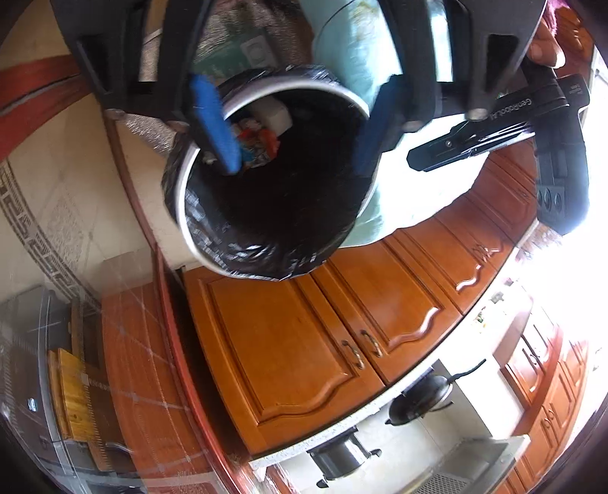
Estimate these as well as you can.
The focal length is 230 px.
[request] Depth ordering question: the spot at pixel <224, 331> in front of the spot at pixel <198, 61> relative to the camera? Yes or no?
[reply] No
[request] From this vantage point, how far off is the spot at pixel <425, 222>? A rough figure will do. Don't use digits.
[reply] Forty-four inches
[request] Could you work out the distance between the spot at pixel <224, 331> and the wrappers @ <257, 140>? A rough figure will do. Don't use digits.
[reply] Twenty-four inches
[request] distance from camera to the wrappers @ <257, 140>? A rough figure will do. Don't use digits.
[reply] Twelve inches
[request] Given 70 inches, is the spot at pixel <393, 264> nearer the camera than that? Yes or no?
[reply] Yes
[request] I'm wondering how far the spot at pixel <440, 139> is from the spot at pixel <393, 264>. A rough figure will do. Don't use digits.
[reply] Thirty-four inches
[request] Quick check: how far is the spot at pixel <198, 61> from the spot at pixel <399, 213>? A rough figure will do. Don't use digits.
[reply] Seventeen inches
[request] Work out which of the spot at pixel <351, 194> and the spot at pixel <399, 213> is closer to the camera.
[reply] The spot at pixel <351, 194>
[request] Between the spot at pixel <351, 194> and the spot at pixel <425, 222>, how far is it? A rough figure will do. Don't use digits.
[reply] Forty-two inches
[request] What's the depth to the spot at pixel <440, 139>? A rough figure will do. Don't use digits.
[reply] Six inches
